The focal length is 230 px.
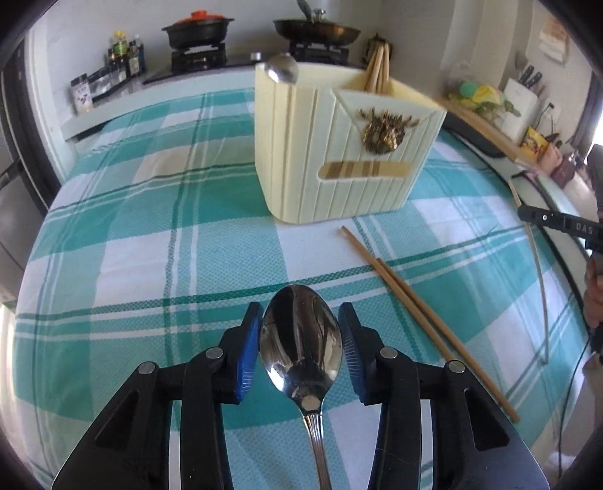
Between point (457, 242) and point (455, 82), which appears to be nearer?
point (457, 242)

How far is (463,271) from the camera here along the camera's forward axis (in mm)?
202

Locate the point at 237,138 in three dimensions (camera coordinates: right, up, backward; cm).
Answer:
(-9.2, 16.5, -31.0)

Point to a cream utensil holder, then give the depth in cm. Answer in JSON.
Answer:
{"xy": [339, 158], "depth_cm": 16.4}

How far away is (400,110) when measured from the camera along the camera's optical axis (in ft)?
0.452

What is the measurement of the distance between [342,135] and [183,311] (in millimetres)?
171

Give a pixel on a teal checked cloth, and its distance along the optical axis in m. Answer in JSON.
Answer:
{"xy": [150, 245], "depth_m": 0.184}

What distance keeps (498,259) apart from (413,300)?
0.559ft

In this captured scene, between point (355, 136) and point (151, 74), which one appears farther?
point (151, 74)

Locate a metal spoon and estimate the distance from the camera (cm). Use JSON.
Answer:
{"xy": [301, 340], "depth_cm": 8.7}

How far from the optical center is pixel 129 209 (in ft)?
0.681

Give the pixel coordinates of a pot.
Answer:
[197,30]

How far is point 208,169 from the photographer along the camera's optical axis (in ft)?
0.842

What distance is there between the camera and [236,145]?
0.296 meters

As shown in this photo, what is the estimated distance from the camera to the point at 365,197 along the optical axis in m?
0.210

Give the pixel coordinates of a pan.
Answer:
(317, 31)

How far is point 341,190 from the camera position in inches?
7.61

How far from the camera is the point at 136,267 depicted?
0.168 m

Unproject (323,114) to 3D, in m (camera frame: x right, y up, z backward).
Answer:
(0.015, 0.087, -0.131)

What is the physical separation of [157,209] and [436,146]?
1.644 ft

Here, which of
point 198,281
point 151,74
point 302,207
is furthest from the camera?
point 151,74

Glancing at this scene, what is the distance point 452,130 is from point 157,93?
0.743m
